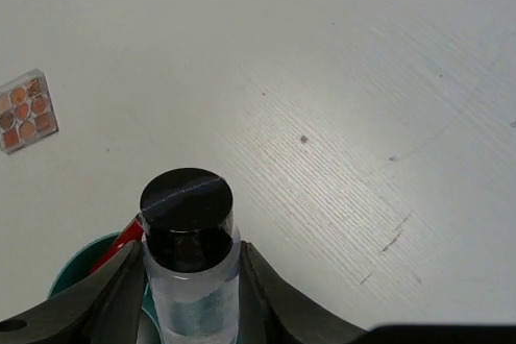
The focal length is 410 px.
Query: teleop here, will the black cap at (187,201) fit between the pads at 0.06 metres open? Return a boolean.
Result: true
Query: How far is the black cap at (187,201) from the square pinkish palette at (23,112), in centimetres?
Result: Estimated: 36.8 centimetres.
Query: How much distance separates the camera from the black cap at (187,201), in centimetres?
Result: It's roughly 12.8 centimetres from the lens.
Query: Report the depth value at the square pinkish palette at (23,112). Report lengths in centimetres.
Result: Its depth is about 42.8 centimetres.
